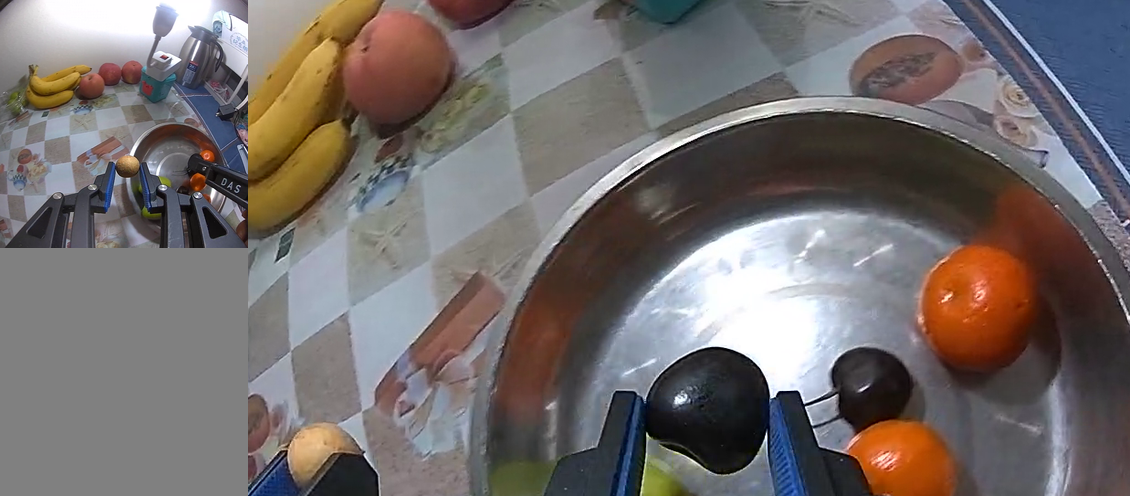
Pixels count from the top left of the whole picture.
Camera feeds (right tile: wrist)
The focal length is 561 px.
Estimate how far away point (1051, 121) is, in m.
0.193
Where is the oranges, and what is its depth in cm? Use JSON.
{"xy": [976, 308], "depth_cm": 15.0}
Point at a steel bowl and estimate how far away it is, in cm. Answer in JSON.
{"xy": [1104, 276], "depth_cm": 14.1}
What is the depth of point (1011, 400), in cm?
16.5
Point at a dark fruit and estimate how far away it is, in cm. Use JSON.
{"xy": [707, 408], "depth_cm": 11.7}
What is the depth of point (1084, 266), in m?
0.148
